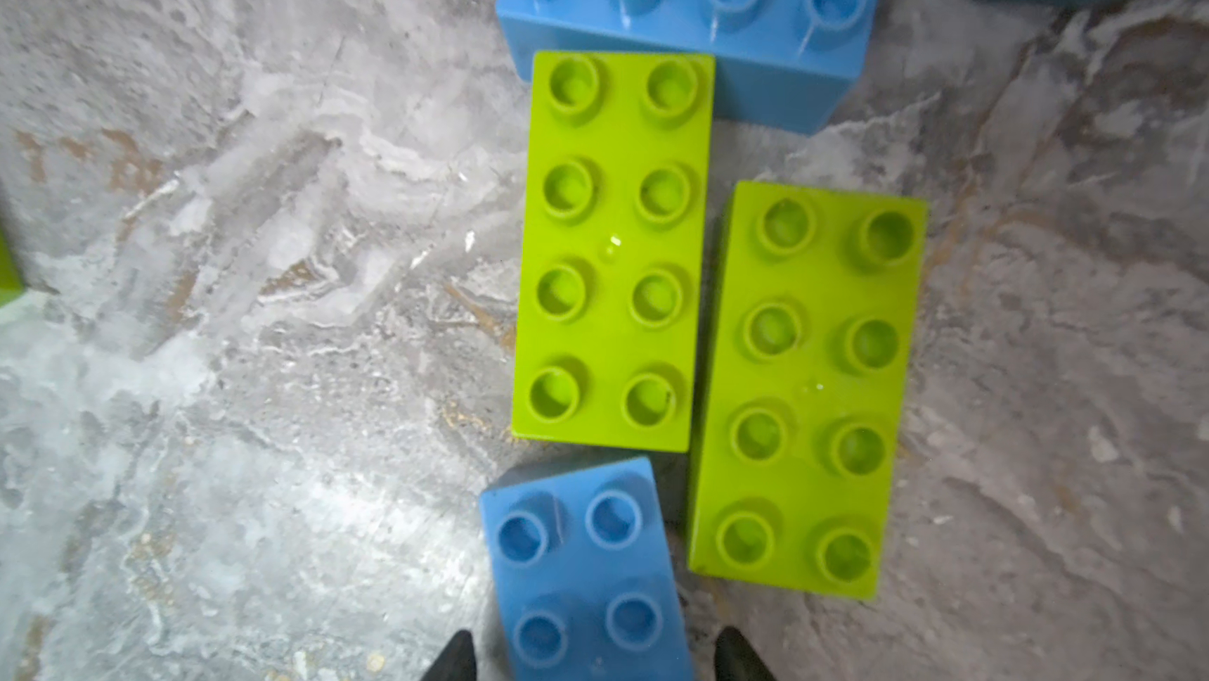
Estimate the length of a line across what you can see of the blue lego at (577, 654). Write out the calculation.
Physical size ≈ 3.0 cm
Opposite edges: (513, 667), (684, 633)
Size in the image = √((684 − 513)² + (667 − 633)²) = 174 px
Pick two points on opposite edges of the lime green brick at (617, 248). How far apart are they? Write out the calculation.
Physical size ≈ 3.1 cm
Opposite edges: (524, 242), (700, 254)
Size in the image = √((700 − 524)² + (254 − 242)²) = 176 px
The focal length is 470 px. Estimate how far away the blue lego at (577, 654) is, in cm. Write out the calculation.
Depth = focal length × physical size / size in the image = 470 × 3.0 / 174 = 8.1 cm
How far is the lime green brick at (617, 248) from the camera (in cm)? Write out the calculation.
Depth = focal length × physical size / size in the image = 470 × 3.1 / 176 = 8.3 cm
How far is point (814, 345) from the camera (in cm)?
7.9
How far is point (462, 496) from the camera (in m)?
0.104
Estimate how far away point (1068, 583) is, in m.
0.095
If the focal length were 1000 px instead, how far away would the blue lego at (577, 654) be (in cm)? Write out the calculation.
Depth = focal length × physical size / size in the image = 1000 × 3.0 / 174 = 17.2 cm
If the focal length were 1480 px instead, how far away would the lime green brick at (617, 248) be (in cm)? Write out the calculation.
Depth = focal length × physical size / size in the image = 1480 × 3.1 / 176 = 26.1 cm
